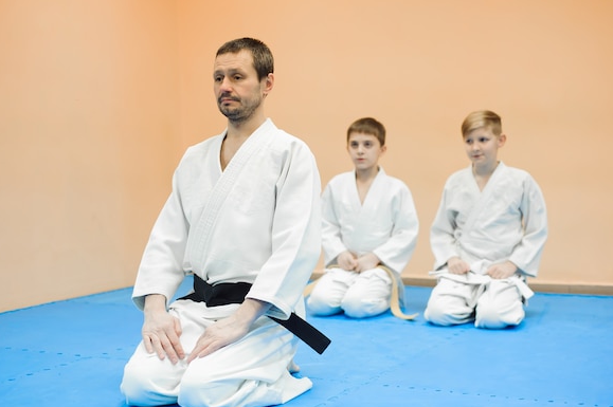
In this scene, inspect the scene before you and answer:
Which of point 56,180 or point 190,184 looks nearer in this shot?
point 190,184

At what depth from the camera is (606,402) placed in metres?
2.65

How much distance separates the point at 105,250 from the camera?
6.09 m

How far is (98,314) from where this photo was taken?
4853 mm

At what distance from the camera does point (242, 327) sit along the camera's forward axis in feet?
8.63

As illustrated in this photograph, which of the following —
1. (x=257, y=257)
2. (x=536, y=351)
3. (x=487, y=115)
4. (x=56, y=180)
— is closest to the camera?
(x=257, y=257)

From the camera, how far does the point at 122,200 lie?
6.32m

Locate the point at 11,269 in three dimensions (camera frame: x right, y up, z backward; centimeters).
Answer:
(-217, -48, -512)

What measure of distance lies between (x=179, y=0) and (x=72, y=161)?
238 centimetres

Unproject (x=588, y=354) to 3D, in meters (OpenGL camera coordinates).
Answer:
(1.39, -0.75, -3.45)

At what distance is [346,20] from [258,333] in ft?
14.2

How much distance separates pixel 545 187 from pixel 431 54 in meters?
1.51

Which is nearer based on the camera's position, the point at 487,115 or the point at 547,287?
the point at 487,115

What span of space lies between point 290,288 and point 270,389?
39 cm

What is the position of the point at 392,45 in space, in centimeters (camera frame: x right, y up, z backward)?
(77, 141, -627)

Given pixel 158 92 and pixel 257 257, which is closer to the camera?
pixel 257 257

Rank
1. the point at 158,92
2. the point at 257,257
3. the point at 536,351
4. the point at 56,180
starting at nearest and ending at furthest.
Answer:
the point at 257,257 < the point at 536,351 < the point at 56,180 < the point at 158,92

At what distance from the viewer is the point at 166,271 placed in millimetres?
2969

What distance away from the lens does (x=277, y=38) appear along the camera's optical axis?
22.2 ft

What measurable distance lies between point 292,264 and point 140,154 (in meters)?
4.23

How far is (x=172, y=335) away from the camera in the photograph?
107 inches

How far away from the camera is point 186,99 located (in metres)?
7.22

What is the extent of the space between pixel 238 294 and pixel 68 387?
850mm
